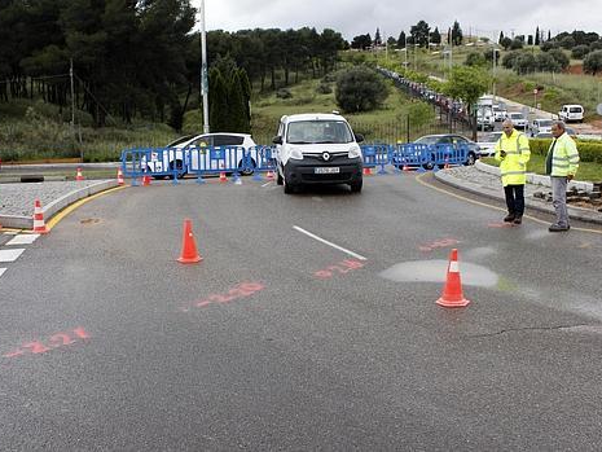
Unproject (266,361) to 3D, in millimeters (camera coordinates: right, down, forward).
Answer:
(-275, 1070, 5589)

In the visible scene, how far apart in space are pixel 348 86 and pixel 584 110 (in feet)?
77.9

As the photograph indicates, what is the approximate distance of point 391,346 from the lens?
5920mm

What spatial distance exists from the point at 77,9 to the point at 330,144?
4282cm

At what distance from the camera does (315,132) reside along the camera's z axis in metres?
17.4

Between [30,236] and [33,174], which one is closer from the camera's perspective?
[30,236]

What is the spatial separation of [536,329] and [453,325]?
72cm

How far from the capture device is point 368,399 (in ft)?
15.8

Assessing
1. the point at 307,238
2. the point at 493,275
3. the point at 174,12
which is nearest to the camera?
the point at 493,275

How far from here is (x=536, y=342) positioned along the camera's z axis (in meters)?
5.99

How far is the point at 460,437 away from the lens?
168 inches

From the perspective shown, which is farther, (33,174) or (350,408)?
(33,174)

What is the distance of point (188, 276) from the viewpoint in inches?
344

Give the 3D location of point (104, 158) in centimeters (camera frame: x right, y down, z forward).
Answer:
(-1212, -415, 4372)

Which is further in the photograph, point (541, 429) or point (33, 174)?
point (33, 174)

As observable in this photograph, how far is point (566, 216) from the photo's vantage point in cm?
1149

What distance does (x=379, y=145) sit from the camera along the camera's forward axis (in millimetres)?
27493

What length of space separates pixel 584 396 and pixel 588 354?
3.03ft

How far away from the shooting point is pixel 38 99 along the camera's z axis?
7324cm

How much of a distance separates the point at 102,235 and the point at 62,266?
248 cm

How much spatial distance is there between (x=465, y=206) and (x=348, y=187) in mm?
4776

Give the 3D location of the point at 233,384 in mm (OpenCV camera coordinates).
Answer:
(-486, 1141, 5132)

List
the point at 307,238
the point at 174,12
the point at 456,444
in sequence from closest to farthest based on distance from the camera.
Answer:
the point at 456,444, the point at 307,238, the point at 174,12
